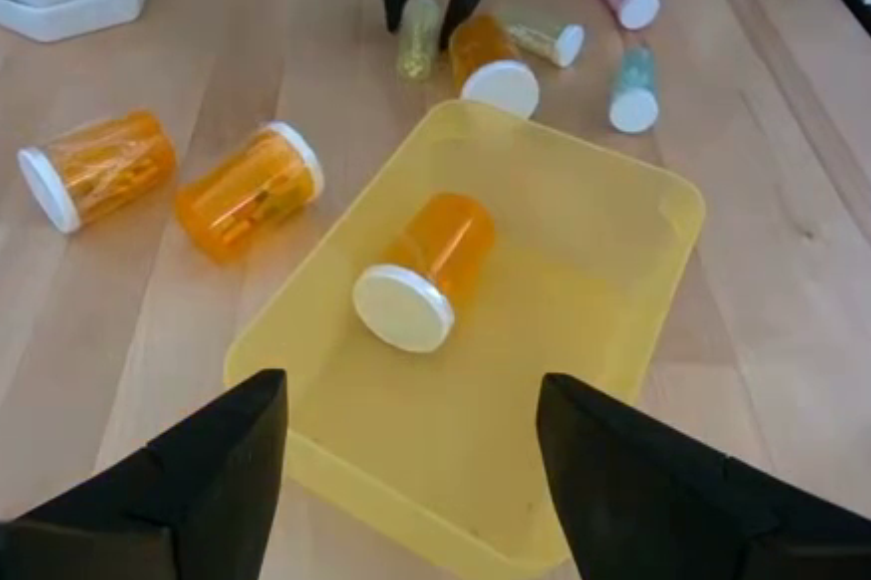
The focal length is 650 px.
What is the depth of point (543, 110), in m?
0.41
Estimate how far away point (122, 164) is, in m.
0.33
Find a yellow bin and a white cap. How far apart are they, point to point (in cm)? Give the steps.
Yellow bin: pixel (415, 449), depth ≈ 27.1 cm
White cap: pixel (401, 305), depth ≈ 27.8 cm
Difference in the image plane ≈ 6.0 cm
Depth difference = 27.8 − 27.1 = 0.7 cm
Straight-line distance = √(difference in the image plane² + depth difference²) = √(6.0² + 0.7²) = 6.0 cm
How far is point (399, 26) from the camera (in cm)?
45.7
